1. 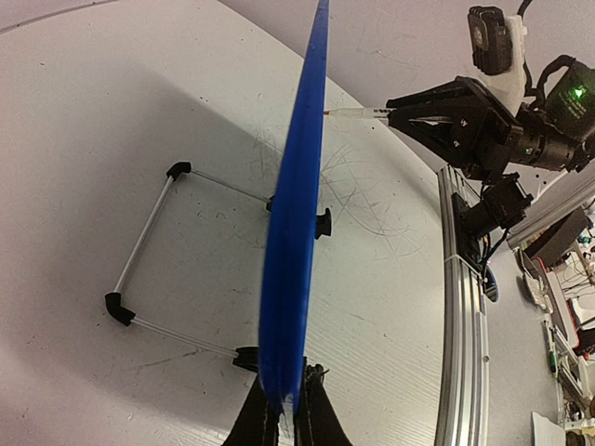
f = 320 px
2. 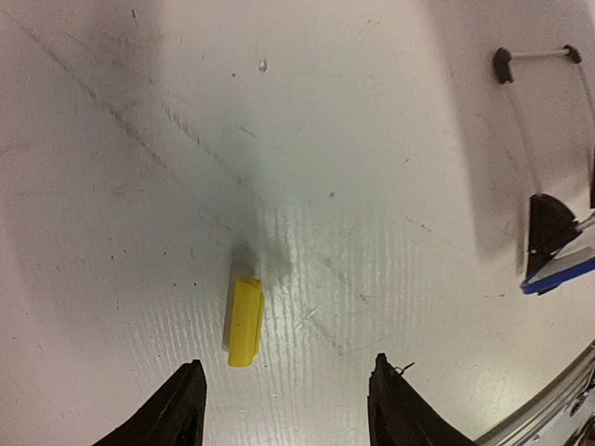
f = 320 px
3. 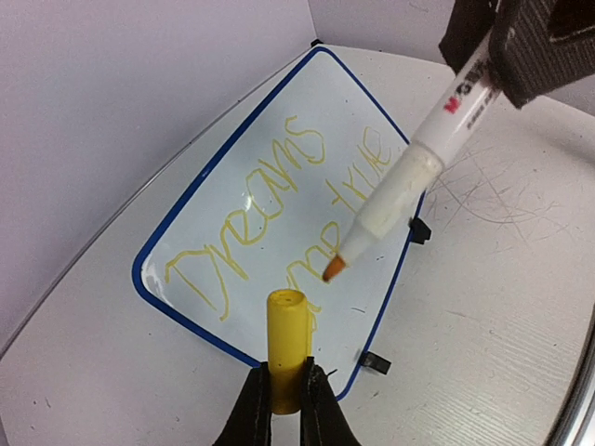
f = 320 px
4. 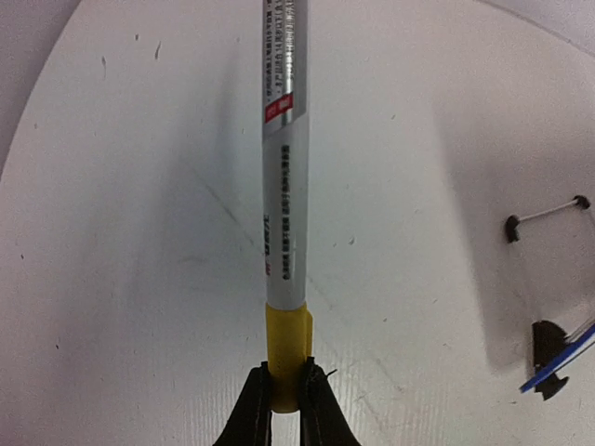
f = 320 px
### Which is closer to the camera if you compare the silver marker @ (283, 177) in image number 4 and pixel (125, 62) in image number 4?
silver marker @ (283, 177) in image number 4

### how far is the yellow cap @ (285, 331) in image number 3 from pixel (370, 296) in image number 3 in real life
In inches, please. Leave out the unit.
8.9

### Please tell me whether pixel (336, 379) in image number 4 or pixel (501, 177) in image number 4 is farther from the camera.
pixel (501, 177) in image number 4

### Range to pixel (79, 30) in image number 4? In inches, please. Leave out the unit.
10.2

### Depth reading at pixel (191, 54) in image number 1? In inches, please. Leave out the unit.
16.2

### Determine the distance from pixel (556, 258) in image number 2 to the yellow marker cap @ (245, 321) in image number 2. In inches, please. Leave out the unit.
7.7

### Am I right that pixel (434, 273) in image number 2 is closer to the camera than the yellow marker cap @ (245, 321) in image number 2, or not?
nope

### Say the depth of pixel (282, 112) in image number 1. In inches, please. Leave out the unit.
17.7

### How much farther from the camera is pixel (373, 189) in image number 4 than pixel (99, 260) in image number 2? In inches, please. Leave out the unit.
4.3

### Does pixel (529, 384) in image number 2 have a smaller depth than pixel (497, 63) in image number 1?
nope

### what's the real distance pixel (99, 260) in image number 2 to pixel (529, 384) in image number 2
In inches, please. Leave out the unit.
16.2

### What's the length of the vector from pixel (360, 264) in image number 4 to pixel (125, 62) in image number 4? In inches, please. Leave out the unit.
10.8

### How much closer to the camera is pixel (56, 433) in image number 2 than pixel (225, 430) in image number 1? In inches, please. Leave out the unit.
2.5

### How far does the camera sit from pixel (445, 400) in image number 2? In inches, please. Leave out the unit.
7.9

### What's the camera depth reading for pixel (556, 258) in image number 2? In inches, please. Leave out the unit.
6.1

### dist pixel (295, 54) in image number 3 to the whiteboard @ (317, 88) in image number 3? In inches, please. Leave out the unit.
21.8

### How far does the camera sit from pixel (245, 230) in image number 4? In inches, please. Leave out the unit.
8.6

